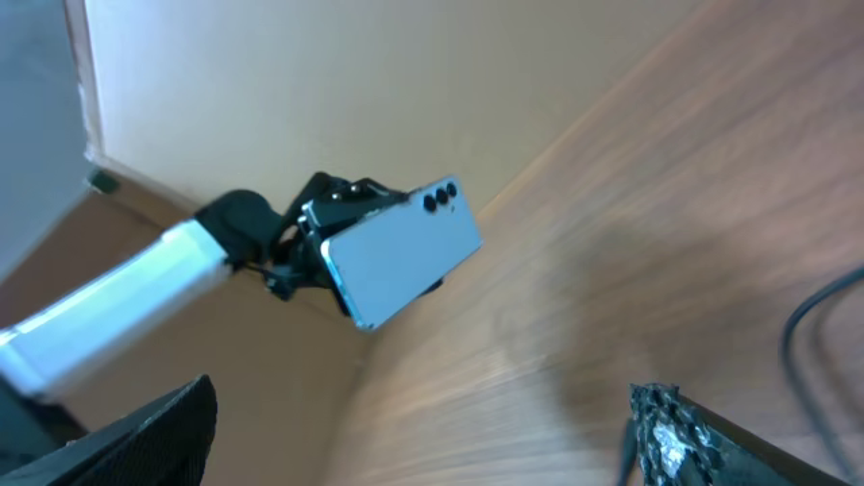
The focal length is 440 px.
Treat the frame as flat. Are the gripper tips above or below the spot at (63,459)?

The gripper tips appear above the spot at (63,459) in the frame.

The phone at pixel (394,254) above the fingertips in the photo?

Yes.

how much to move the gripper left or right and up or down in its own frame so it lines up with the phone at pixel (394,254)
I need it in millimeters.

The gripper should go 26 mm left and 71 mm down.

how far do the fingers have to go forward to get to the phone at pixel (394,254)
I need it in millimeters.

Looks like 217 mm.

